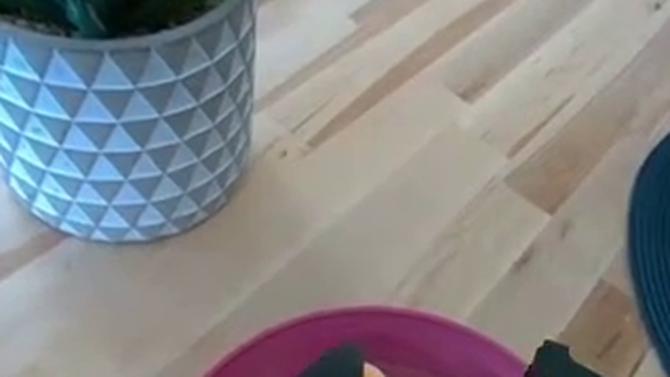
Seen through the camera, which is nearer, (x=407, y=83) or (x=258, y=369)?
(x=258, y=369)

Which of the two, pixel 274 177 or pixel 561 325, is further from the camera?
pixel 274 177

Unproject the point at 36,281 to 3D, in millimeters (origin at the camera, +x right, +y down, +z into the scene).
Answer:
(-145, 46, 342)

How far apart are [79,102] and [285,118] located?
0.17 m

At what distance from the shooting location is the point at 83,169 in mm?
317

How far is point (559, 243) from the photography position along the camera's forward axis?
15.85 inches

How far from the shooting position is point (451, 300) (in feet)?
1.20

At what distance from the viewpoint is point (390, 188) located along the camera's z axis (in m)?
0.41

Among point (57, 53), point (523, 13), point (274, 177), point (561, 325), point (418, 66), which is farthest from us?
point (523, 13)

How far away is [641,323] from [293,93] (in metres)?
0.26

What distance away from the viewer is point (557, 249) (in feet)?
1.31

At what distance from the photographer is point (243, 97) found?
1.117 ft

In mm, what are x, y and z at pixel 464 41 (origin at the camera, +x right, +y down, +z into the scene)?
(98, -110, 522)

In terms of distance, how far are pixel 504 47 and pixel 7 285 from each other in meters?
0.38

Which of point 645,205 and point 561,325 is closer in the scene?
point 561,325

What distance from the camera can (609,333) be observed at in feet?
1.19

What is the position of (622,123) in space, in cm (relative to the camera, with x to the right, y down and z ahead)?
(20.9, -4.7, 48.6)

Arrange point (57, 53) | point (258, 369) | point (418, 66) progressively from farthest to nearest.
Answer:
point (418, 66) → point (258, 369) → point (57, 53)

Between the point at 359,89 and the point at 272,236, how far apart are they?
0.14 metres

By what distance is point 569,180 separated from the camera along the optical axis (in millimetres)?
440

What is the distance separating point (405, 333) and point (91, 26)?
189 mm

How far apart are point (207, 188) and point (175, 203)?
0.059 feet

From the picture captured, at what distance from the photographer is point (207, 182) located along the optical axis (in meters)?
0.35
